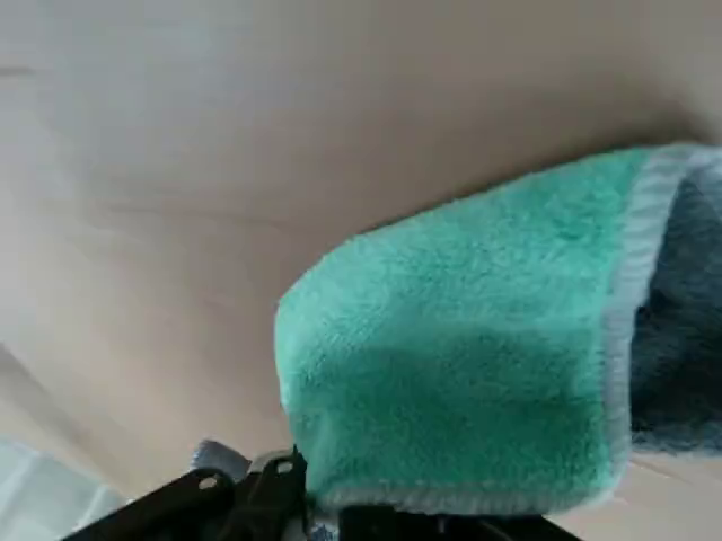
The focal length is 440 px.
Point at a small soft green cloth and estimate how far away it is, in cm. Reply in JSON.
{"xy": [452, 346], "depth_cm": 10.1}
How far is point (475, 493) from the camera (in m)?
0.090
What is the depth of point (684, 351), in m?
0.102
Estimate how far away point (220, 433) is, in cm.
28.9
